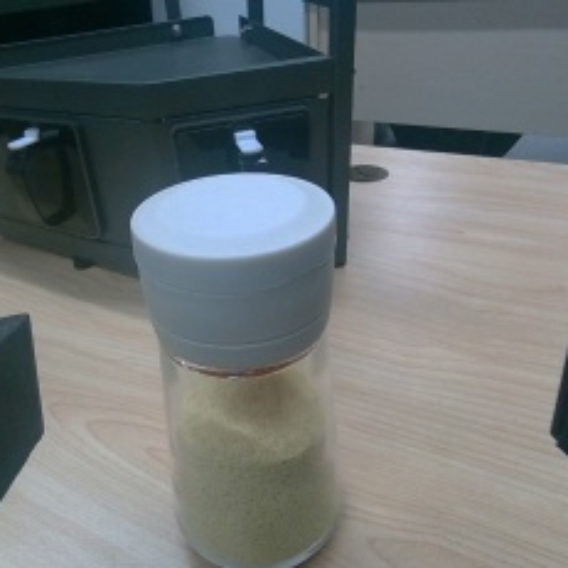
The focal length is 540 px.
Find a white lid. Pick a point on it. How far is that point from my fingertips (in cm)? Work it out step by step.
Where the fingertips would meet: pixel (290, 325), depth ~ 11.2 cm
White lid: pixel (232, 229), depth ~ 16.4 cm
Forward = object depth - fingertip depth = 16.4 - 11.2 = 5.2 cm
Right of the fingertips ~ -1.4 cm
Down from the fingertips ~ -2.6 cm
Distance = sqrt(forward**2 + right**2 + down**2) = sqrt(5.2**2 + (-1.4)**2 + (-2.6)**2) = 6.0 cm
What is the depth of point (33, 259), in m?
0.503
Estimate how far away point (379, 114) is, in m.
1.814
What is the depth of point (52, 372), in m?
0.359
